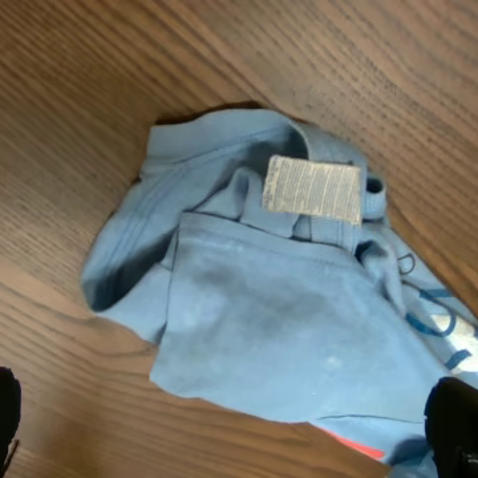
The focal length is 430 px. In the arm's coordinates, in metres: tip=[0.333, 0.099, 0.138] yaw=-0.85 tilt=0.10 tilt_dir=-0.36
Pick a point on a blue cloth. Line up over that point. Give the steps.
Blue cloth: pixel (306, 323)
Spot straight below the gripper: (201, 199)
Error right in the picture ≈ 0.054 m
Error up in the picture ≈ -0.061 m
Picture right, in the arm's axes = (cos(yaw), sin(yaw)) = (cos(-0.85), sin(-0.85)) = (0.660, -0.751)
Picture up, in the arm's axes = (-sin(yaw), cos(yaw)) = (0.751, 0.660)
Move = error right × picture right + error up × picture up = 0.054 × (0.660, -0.751) + (-0.061) × (0.751, 0.660) = (-0.010, -0.081) m
Goal = tip + move = (0.333, 0.099) + (-0.010, -0.081) = (0.323, 0.018) m
Length of the move = √((-0.010)² + (-0.081)²) = 0.082 m
Lined up before the move (within 0.02 m)? 0.082 ≥ 0.02, so no
